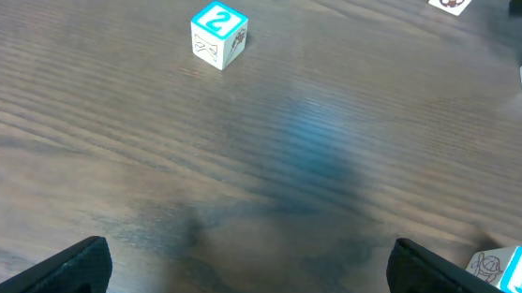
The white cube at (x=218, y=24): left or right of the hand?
left
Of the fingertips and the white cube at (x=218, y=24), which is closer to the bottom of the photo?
the fingertips
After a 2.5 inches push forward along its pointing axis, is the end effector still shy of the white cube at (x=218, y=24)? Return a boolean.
true
